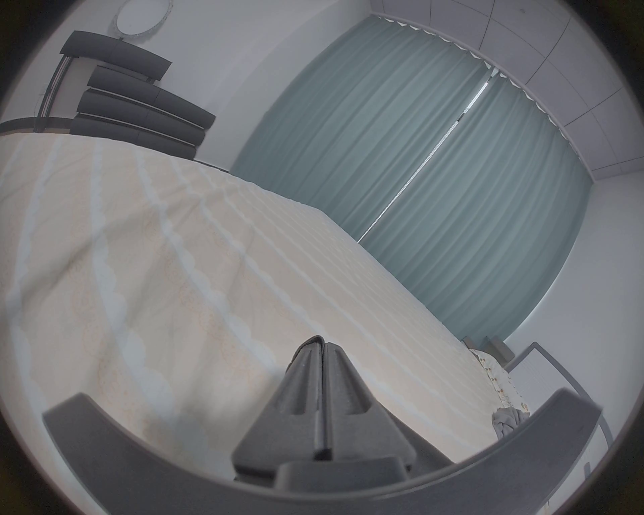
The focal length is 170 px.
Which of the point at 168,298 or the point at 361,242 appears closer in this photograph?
the point at 168,298

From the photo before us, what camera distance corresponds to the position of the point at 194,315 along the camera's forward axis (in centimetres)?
10.4

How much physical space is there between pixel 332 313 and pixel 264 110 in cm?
212.2

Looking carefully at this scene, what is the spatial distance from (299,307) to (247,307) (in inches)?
2.61

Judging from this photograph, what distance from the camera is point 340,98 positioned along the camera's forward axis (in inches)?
48.82

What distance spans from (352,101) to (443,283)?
69.13 inches

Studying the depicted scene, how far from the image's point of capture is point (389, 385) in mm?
178

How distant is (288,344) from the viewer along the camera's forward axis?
144 millimetres

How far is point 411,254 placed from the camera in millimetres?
1259

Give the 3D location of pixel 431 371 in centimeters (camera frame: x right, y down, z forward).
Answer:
(22.9, 23.7, 28.1)

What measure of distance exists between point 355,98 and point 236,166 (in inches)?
55.64

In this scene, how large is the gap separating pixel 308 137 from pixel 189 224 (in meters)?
1.617

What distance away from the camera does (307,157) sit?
4.682ft

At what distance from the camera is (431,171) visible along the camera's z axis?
44.11 inches

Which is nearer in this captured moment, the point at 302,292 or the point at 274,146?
the point at 302,292

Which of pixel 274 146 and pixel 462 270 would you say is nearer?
pixel 462 270

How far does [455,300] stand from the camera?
1169 millimetres

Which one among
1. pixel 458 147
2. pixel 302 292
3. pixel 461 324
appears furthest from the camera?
pixel 461 324

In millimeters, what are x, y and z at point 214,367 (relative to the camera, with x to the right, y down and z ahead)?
(-67, 69, 87)

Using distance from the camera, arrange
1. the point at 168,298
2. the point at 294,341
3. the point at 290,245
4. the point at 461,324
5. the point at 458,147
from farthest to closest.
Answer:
the point at 461,324
the point at 458,147
the point at 290,245
the point at 294,341
the point at 168,298

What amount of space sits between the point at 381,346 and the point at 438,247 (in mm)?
1260

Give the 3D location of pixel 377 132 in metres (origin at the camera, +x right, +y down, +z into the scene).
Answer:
(0.471, -1.031, 1.202)

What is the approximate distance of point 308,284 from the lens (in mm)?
252
